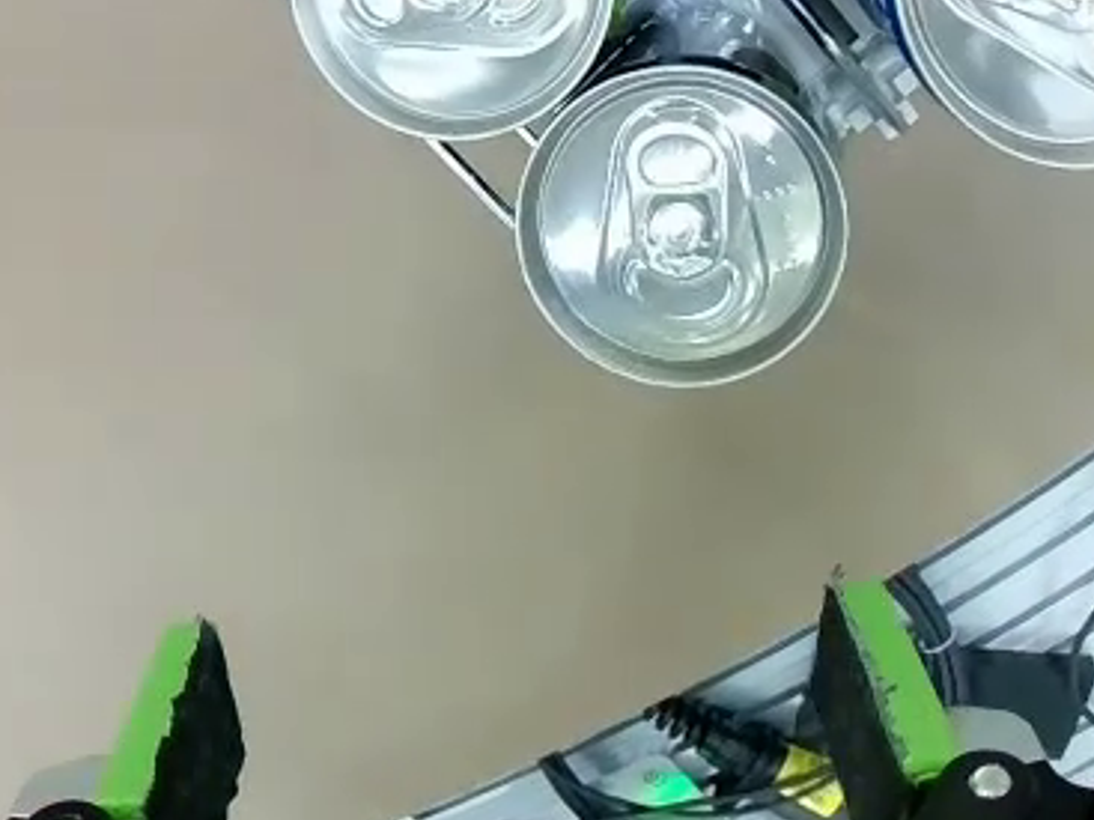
Quick check: the can tops at (681, 222) wider than 0.03 meters?

yes

distance camera the can tops at (681, 222)
I need it in m.

0.163 meters

